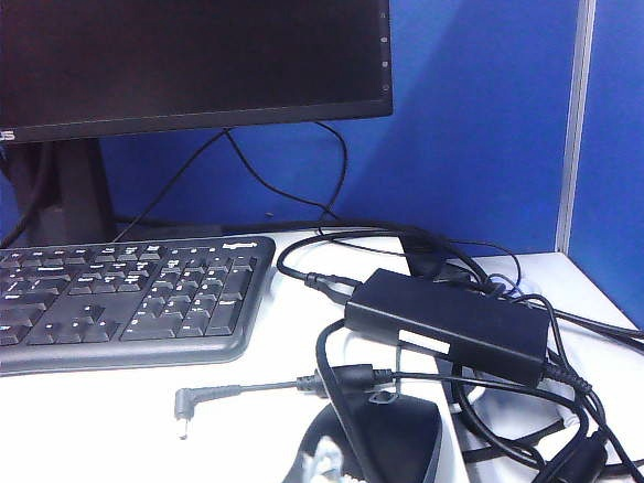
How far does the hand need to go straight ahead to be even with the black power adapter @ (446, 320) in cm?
Close to 19.7 cm.

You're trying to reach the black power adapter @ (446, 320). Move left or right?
Right, no doubt.

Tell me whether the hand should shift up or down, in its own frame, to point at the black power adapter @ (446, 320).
Go down.

